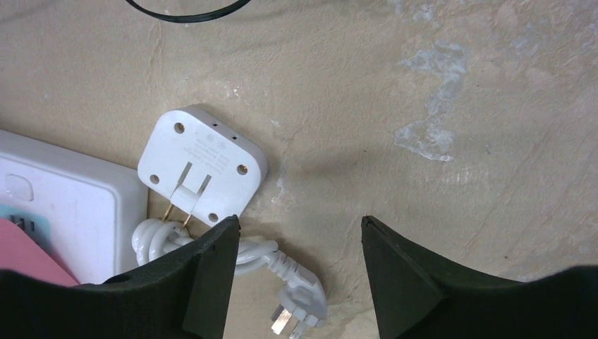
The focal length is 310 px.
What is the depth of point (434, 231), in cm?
17.6
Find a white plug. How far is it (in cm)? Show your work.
Pixel: (202, 167)
Edges: (152, 133), (250, 198)
Span in pixels = √((250 - 152)² + (198 - 133)²) = 118 px
Physical span ≈ 6.4 cm
Distance from the camera = focal length × physical span / span in pixels = 310 × 6.4 / 118 = 16.8 cm
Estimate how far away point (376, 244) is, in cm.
12.2
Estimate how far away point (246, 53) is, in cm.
16.0
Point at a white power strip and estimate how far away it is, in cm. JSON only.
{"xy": [73, 197], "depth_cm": 16.8}
